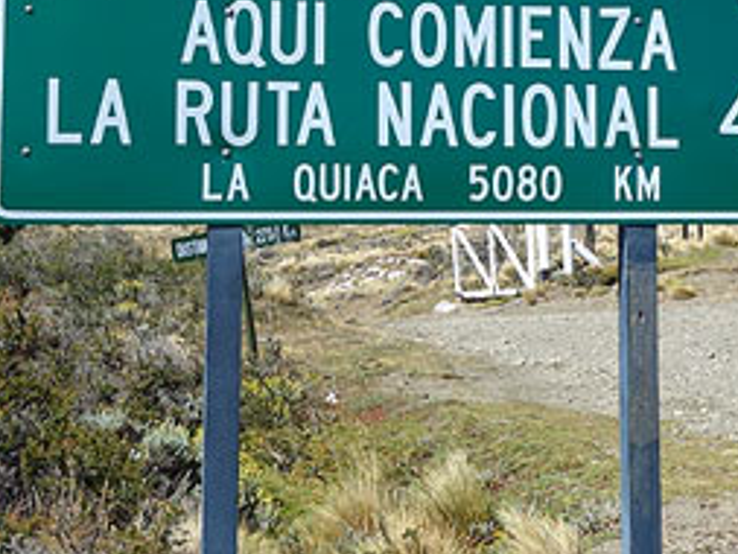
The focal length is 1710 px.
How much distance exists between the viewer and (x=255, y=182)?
5.28 metres

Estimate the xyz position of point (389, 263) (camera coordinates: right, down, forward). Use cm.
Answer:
(45, -28, 3577)

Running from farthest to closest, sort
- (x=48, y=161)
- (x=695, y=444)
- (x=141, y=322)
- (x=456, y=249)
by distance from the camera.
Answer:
(x=456, y=249) → (x=141, y=322) → (x=695, y=444) → (x=48, y=161)

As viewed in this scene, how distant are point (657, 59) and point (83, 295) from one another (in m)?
12.9

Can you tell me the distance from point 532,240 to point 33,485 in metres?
21.4

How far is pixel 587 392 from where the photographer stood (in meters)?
14.0

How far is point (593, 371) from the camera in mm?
15689

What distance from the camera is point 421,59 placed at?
211 inches

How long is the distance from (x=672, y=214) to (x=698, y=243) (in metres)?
26.1

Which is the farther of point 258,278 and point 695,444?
point 258,278

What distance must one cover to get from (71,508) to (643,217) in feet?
11.8

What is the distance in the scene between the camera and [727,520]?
24.5ft

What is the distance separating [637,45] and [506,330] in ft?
52.7

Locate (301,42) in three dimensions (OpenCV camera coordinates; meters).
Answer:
(-0.20, -0.72, 5.32)

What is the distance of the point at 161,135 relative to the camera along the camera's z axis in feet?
17.3

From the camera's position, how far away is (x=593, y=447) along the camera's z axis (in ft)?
32.2

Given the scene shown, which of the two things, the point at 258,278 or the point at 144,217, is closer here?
the point at 144,217

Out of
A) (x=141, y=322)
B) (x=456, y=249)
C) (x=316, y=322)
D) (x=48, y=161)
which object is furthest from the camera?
(x=456, y=249)

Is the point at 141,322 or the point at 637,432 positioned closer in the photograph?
the point at 637,432

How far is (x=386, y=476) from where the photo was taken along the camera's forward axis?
9746 millimetres

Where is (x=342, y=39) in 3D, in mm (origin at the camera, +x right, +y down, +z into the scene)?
(-77, -737, 5339)

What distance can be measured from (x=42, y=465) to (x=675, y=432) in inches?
173

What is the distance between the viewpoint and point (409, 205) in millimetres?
5340
